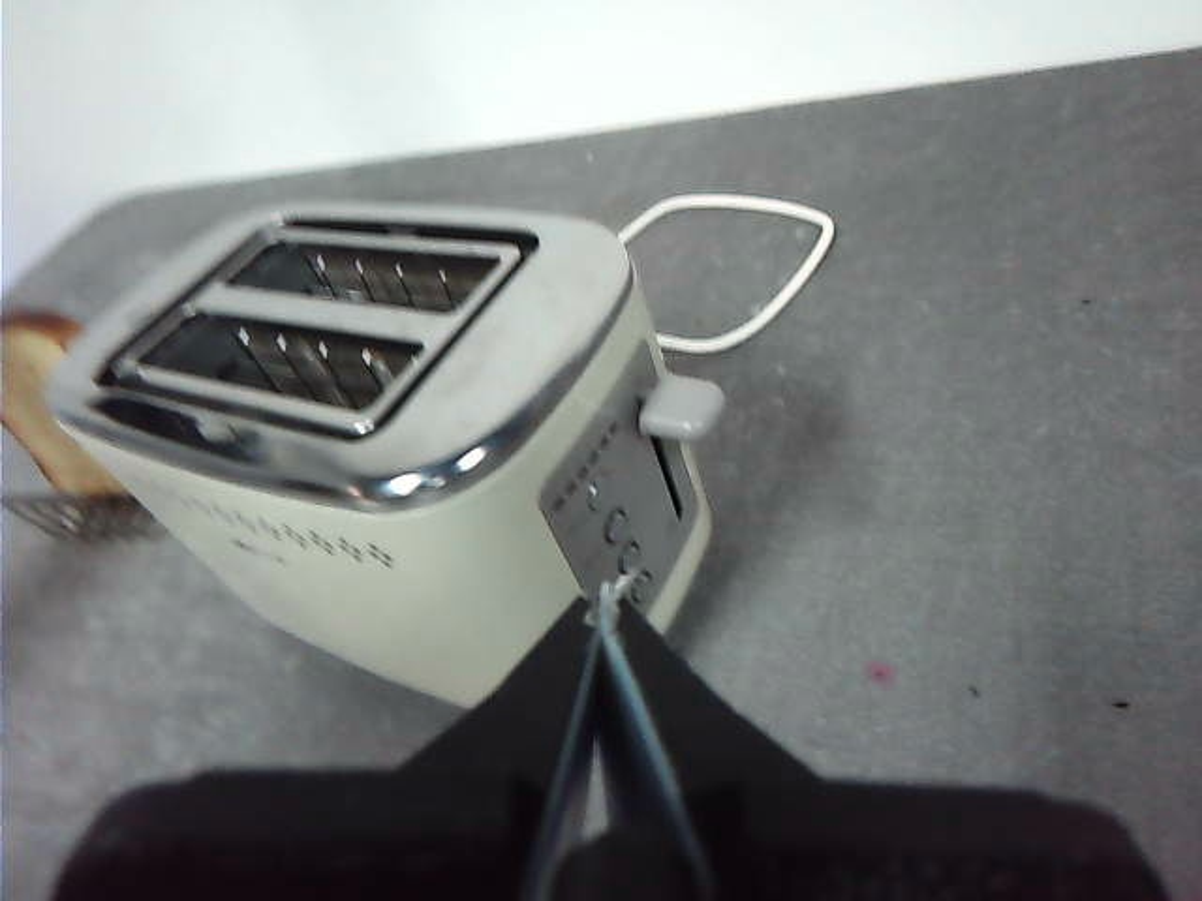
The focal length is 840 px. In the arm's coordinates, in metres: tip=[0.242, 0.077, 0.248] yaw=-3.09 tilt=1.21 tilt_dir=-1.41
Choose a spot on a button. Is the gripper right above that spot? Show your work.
Button: at (620, 524)
Where the gripper would land: below the image
Offset right in the image: about -0.033 m
Offset up in the image: about 0.141 m
Image right, in the arm's axes = (cos(yaw), sin(yaw)) = (cos(-3.09), sin(-3.09)) = (-0.999, -0.052)
Image up, in the arm's axes = (-sin(yaw), cos(yaw)) = (0.052, -0.999)
Move = offset right * image right + offset up * image up = -0.033 * (-0.999, -0.052) + 0.141 * (0.052, -0.999) = (0.040, -0.139) m
Target = tip + move = (0.242, 0.077) + (0.040, -0.139) = (0.282, -0.062) m
Length of the move = sqrt(0.040^2 + (-0.139)^2) = 0.145 m
Lined up (within 0.02 m)? 0.145 >= 0.02, so no
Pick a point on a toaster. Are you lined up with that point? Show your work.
Toaster: at (410, 421)
Where the gripper would land: below the image
Offset right in the image: about -0.083 m
Offset up in the image: about 0.128 m
Image right, in the arm's axes = (cos(yaw), sin(yaw)) = (cos(-3.09), sin(-3.09)) = (-0.999, -0.052)
Image up, in the arm's axes = (-sin(yaw), cos(yaw)) = (0.052, -0.999)
Move = offset right * image right + offset up * image up = -0.083 * (-0.999, -0.052) + 0.128 * (0.052, -0.999) = (0.090, -0.124) m
Target = tip + move = (0.242, 0.077) + (0.090, -0.124) = (0.332, -0.047) m
Length of the move = sqrt(0.090^2 + (-0.124)^2) = 0.153 m
Lined up (within 0.02 m)? 0.153 >= 0.02, so no
